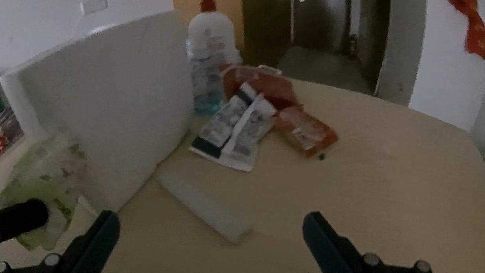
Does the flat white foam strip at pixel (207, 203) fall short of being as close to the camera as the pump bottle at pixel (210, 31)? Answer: no
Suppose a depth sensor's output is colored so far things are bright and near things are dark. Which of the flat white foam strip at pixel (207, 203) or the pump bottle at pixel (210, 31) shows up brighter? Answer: the pump bottle
